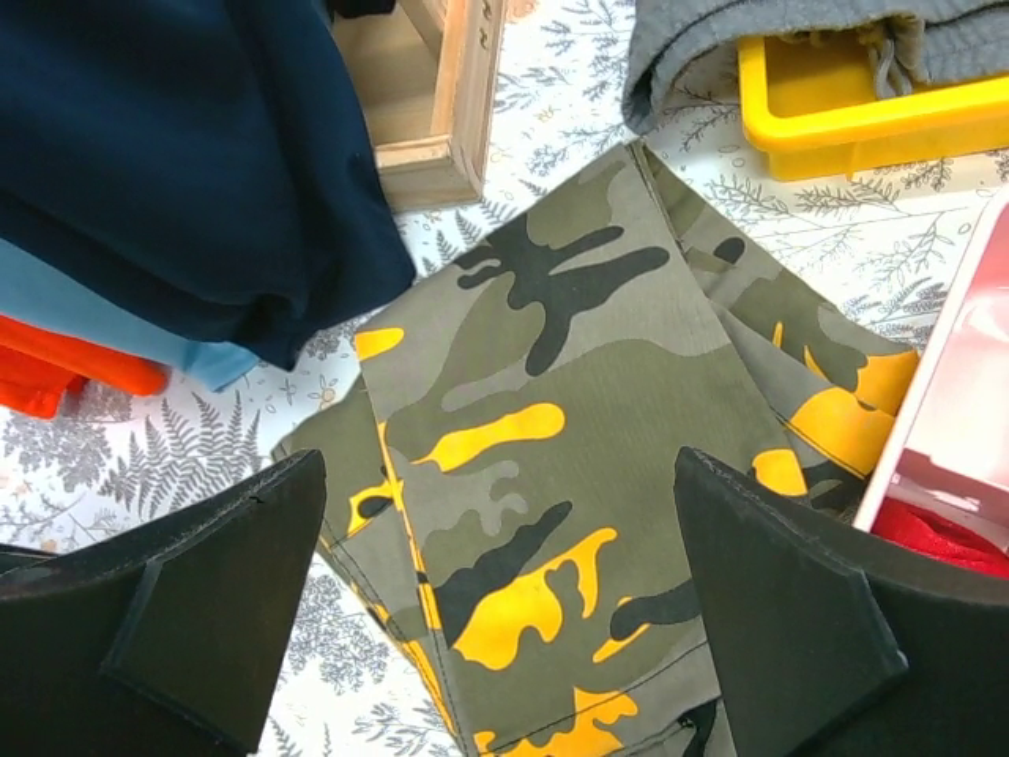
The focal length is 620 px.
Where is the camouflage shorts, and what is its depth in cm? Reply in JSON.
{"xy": [584, 442], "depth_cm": 30.4}
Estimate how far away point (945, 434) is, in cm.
25.2
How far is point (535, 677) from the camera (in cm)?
28.4
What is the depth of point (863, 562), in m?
0.080
